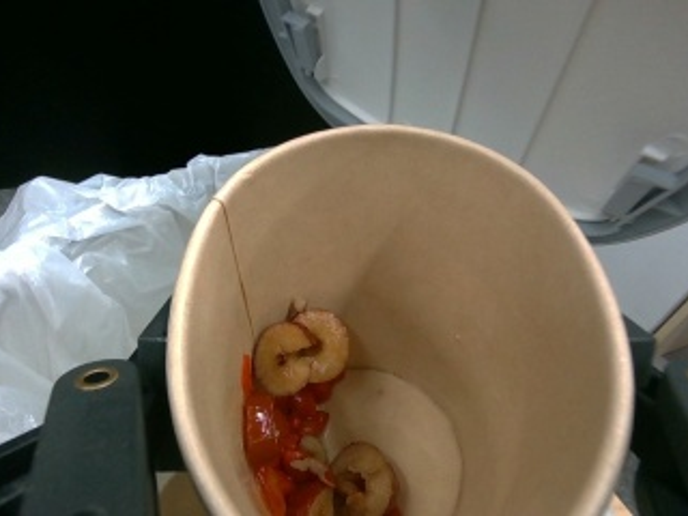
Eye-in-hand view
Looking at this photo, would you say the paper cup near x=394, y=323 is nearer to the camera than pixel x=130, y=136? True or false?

True.

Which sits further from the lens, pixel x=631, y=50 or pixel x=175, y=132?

Pixel x=175, y=132.

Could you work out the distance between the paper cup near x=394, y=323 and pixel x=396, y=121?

Roughly 12.9 cm.

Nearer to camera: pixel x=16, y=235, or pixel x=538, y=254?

Pixel x=538, y=254.

